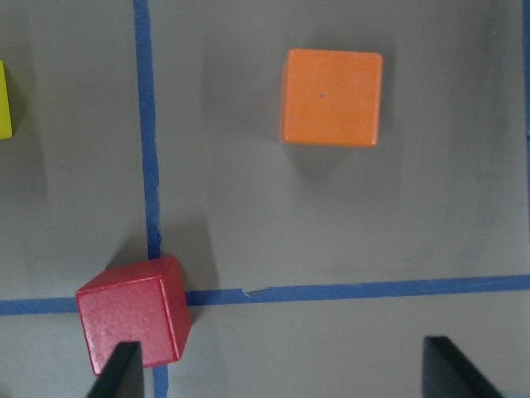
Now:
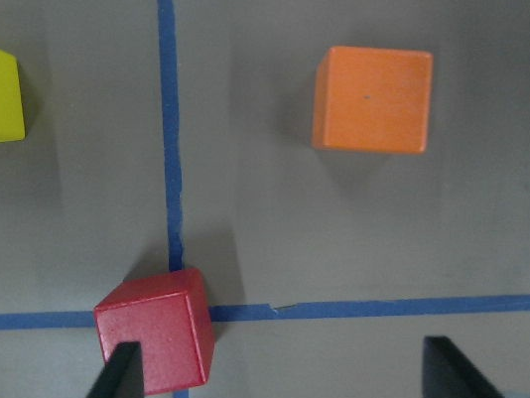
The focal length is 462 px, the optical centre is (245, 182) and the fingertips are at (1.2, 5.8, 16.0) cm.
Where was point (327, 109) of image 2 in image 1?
[286, 107]
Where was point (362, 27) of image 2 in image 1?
[323, 30]
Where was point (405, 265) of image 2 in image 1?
[366, 251]
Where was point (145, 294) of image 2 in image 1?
[123, 279]
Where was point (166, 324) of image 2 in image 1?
[141, 306]
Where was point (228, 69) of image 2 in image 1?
[200, 70]
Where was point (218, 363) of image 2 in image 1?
[194, 344]
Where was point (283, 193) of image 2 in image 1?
[253, 185]
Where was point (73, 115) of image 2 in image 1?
[57, 114]
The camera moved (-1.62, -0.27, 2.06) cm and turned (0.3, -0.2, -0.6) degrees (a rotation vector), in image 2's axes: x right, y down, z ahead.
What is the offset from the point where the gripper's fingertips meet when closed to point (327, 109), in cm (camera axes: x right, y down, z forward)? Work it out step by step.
Match in image 1: (286, 107)
Lens distortion: small
Without the rotation = (286, 107) rotated by (-0.3, 0.2, 0.6) degrees = (288, 110)
Disparity in x = 288 - 327 = -39 px
Pixels from centre = 288 - 245 = 43 px
Depth = (focal length · move right - pixels from centre · move ahead) / disparity = (462 · (-1.62) - 43 · 2.06) / (-39) = (-748.44 - 88.58) / (-39) = -837.02 / (-39) = 21.5 cm
Right of the camera = (x - centre x) · depth / focal length = (327 - 245) · 21.5 / 462 = 3.8 cm
Down from the camera = (y - centre y) · depth / focal length = (109 - 182) · 21.5 / 462 = -3.4 cm
Offset = (right, down, depth) - fingertips = (3.8, -3.4, 21.5) - (1.2, 5.8, 16.0) = (2.6, -9.2, 5.5) cm
Would closing now pinch that exact spot? no
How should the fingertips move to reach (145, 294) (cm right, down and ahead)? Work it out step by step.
Match in image 1: (123, 279)
Lens distortion: small
Without the rotation = (123, 279) rotated by (-0.3, 0.2, 0.6) degrees = (124, 280)
Disparity in x = 124 - 145 = -21 px
Pixels from centre = 124 - 245 = -121 px
Depth = (focal length · move right - pixels from centre · move ahead) / disparity = (462 · (-1.62) - (-121) · 2.06) / (-21) = (-748.44 - (-249.26)) / (-21) = -499.18 / (-21) = 23.8 cm
Right of the camera = (x - centre x) · depth / focal length = (145 - 245) · 23.8 / 462 = -5.2 cm
Down from the camera = (y - centre y) · depth / focal length = (294 - 182) · 23.8 / 462 = 5.8 cm
Offset = (right, down, depth) - fingertips = (-5.2, 5.8, 23.8) - (1.2, 5.8, 16.0) = (-6.4, 0.0, 7.8) cm
Would closing now pinch that exact spot? no
